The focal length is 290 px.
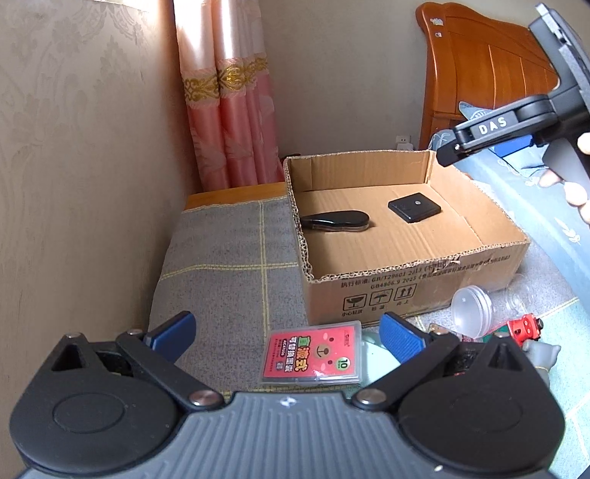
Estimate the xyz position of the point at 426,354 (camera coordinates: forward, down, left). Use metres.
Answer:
(0.076, 0.035, -0.041)

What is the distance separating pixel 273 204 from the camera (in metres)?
0.43

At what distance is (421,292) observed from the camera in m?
0.24

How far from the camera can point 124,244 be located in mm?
292

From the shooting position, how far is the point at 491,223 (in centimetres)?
29.4

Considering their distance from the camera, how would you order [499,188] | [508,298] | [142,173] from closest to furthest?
[508,298] → [142,173] → [499,188]

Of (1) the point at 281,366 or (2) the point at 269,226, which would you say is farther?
(2) the point at 269,226

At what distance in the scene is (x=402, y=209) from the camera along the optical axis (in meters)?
0.37

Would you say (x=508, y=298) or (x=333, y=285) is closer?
(x=333, y=285)

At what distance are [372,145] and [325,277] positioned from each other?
1.25m

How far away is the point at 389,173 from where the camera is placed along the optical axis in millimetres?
435

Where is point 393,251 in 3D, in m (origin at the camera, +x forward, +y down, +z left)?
(0.317, 0.013, -0.114)

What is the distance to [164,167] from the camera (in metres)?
0.44

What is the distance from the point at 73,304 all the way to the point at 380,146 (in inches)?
54.37

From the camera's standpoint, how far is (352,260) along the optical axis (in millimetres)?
309

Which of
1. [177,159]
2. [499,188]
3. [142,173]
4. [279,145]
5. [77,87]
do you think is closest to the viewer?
[77,87]

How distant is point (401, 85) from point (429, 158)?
3.100 feet

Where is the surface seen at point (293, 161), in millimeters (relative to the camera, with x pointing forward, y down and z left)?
(405, -114, 2)

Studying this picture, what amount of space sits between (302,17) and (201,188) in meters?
0.85

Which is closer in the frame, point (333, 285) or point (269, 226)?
point (333, 285)

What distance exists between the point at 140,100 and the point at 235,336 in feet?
1.18

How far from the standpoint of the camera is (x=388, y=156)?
417 mm

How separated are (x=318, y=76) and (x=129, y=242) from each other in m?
1.08
